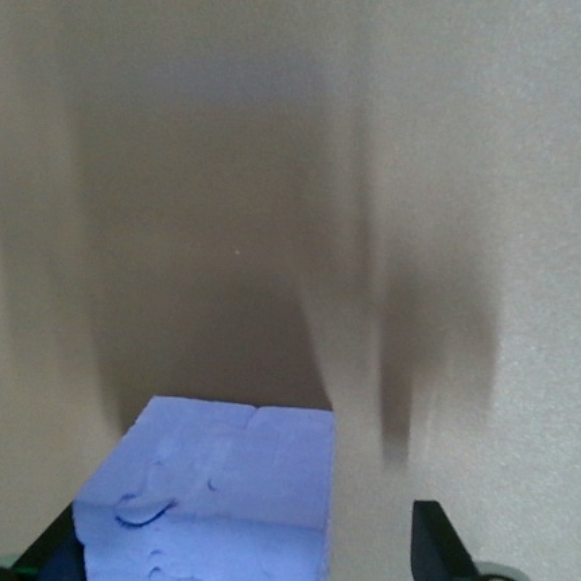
Looking through the gripper camera, what's the vertical distance between the gripper's aim line and the light-blue block @ x=202, y=518, in centimetres? Answer: Shift 2.3 centimetres up to line up.
Sideways, where's the light-blue block @ x=202, y=518 compared to the fingertips, in centimetres? Answer: 1.0 centimetres left.
What's the depth to the light-blue block @ x=202, y=518, in centimetres? Answer: The light-blue block @ x=202, y=518 sits about 11.9 centimetres away.
